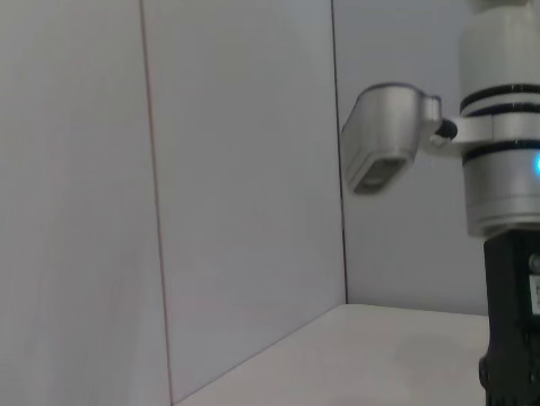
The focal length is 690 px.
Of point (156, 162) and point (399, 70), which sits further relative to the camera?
point (399, 70)

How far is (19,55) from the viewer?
1.587 ft

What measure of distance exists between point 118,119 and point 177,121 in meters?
0.078

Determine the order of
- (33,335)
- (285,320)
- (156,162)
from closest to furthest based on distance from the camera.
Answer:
(33,335)
(156,162)
(285,320)

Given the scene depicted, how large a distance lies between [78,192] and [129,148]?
0.066 m

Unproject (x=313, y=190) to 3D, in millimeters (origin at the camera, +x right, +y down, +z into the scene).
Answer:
(55, -16, 863)

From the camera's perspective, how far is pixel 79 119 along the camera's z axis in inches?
20.88

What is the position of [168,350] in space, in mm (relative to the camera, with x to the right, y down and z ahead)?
(-91, 133, 627)

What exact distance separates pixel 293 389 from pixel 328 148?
1.106 feet

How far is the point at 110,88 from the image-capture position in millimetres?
557

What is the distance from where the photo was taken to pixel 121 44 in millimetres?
569

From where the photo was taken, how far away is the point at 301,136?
835 mm

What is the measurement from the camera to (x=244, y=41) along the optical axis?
28.74 inches

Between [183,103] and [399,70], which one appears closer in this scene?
[183,103]

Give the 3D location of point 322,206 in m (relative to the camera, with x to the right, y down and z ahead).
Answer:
(0.068, 0.004, 0.884)

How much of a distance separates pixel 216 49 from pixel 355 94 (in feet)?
0.931

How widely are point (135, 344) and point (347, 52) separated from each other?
503 millimetres

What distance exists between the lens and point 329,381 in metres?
0.696

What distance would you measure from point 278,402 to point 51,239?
276 mm

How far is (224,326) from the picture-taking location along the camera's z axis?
0.698 m

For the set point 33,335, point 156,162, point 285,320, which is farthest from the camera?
point 285,320

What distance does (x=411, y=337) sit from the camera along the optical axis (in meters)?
0.813
